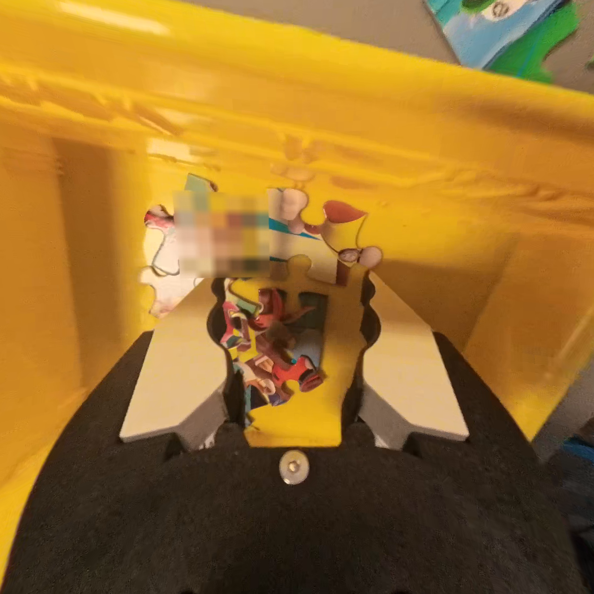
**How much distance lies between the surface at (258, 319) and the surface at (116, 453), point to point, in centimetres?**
10.9

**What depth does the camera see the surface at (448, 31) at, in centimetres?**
11.4

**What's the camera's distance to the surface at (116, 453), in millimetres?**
56

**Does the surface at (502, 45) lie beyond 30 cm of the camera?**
No

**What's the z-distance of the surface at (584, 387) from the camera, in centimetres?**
18.0

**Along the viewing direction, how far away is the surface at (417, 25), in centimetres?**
11.4

